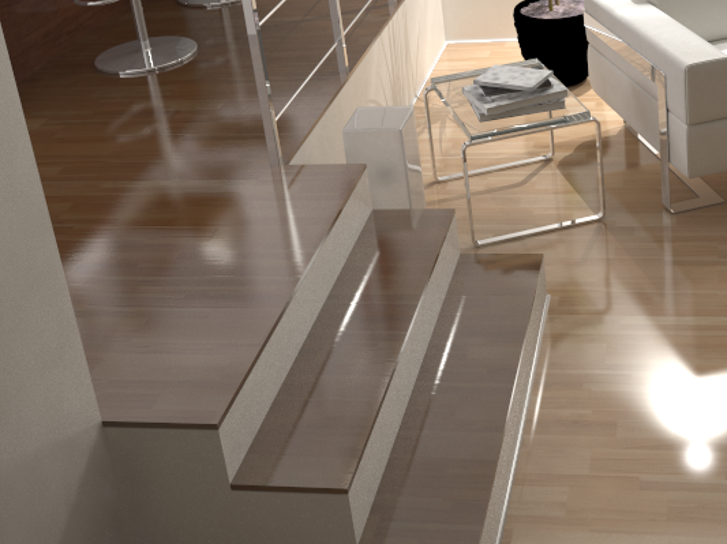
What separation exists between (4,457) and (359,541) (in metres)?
0.75

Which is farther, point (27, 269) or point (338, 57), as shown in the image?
point (338, 57)

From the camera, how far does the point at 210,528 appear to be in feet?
8.71

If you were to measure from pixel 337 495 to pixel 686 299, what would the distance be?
55.5 inches

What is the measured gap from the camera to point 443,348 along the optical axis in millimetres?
3159

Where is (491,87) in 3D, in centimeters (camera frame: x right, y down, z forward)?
(41, -59, 380)

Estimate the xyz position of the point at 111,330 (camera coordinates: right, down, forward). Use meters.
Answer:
(-0.58, 0.13, 2.88)

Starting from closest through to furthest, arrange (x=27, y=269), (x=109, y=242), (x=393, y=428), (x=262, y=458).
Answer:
(x=27, y=269)
(x=262, y=458)
(x=393, y=428)
(x=109, y=242)

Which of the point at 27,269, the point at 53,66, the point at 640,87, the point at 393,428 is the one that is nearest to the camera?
the point at 27,269

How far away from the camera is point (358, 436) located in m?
2.65

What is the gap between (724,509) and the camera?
2.72m

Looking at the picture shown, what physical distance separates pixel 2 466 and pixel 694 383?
1.73m

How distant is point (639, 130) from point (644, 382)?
118 cm

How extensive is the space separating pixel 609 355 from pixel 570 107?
909 millimetres

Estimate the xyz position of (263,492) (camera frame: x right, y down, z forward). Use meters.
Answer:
(-0.20, 0.44, 2.57)

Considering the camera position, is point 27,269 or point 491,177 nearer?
point 27,269

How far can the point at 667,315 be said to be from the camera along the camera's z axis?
340 centimetres

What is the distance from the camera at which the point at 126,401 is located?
8.61 feet

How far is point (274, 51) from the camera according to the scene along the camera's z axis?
4493mm

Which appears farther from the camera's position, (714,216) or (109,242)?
(714,216)

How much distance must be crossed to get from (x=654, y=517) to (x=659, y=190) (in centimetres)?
161

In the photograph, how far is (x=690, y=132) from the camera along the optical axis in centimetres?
362

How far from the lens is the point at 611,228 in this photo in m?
3.88
